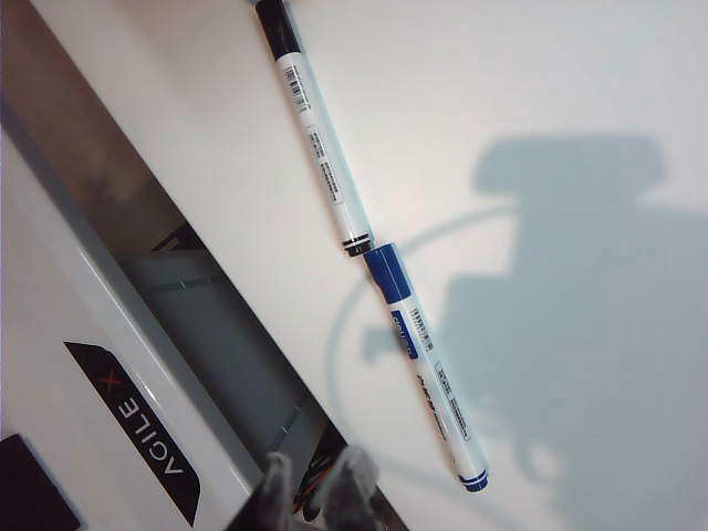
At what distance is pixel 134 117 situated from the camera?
0.304 metres

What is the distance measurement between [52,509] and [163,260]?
28.3cm

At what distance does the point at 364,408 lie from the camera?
29.8 cm

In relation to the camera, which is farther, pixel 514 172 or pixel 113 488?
pixel 113 488

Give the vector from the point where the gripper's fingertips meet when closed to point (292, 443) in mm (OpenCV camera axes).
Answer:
(-70, 171, 490)

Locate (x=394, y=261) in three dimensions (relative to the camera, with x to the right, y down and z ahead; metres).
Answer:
(0.018, -0.001, 0.270)

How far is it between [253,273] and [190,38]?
5.48 inches

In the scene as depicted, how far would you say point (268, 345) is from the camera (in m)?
0.319

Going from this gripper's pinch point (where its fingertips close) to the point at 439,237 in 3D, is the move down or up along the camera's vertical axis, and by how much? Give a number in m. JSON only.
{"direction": "up", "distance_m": 0.052}

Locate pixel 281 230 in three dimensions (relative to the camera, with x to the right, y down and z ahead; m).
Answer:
(-0.046, -0.019, 0.293)

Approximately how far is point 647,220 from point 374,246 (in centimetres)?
13.8

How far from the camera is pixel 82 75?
0.310 metres

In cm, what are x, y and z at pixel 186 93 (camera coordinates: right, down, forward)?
(-10.1, -9.9, 29.4)

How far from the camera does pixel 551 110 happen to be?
0.829 feet

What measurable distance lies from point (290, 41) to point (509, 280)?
171mm

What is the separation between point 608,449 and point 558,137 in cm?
16.7

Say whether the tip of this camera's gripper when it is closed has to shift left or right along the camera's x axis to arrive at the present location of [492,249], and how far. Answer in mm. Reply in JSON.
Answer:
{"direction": "right", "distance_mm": 80}

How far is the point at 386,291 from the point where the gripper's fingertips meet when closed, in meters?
0.178

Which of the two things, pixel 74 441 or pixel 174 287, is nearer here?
pixel 74 441

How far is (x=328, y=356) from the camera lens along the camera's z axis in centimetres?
29.8

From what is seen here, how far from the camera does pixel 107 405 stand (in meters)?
0.347

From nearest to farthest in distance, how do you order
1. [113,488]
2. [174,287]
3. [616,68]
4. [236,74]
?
[616,68], [236,74], [113,488], [174,287]

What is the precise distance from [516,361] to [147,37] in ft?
0.917

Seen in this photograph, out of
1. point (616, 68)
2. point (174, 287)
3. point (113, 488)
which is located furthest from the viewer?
point (174, 287)

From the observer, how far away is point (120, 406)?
344 mm

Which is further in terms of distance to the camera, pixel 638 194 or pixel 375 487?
pixel 375 487

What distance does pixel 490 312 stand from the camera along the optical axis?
274 mm
